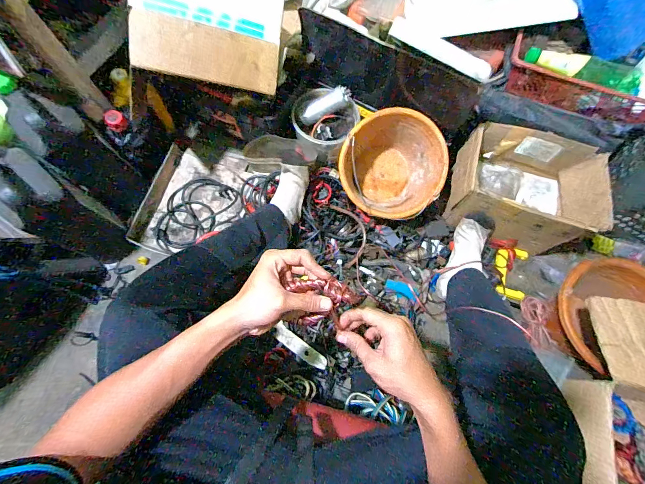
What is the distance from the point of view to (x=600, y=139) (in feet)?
2.34

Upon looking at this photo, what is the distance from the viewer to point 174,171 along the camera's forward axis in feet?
2.93

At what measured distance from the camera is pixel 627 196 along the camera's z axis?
73.2 centimetres

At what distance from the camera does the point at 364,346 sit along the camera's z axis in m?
0.37

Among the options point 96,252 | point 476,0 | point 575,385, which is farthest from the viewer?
point 96,252

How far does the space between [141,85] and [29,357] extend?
696 millimetres

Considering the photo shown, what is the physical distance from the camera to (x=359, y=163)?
824mm

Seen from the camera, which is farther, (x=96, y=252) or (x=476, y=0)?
(x=96, y=252)

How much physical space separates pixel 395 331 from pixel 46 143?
0.74 metres

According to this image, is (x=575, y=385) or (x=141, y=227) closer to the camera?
(x=575, y=385)

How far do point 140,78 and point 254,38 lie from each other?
33.0 centimetres

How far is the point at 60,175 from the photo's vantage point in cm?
65.3

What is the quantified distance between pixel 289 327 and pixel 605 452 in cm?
59.7

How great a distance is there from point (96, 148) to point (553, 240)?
108.8cm

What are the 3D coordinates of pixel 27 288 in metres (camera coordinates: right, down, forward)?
(-0.655, 0.104, 0.692)

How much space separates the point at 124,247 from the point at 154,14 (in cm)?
55.5

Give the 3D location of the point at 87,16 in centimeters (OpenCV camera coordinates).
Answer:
(-47.5, -45.6, 63.0)

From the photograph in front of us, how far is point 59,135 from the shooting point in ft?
2.07

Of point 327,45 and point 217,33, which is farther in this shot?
point 327,45

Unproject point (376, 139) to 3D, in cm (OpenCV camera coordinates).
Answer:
(14.0, -26.4, 80.4)

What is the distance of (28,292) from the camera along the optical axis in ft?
2.29

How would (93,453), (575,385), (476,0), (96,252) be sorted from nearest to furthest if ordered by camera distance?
(93,453)
(575,385)
(476,0)
(96,252)

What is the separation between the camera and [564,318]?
664mm
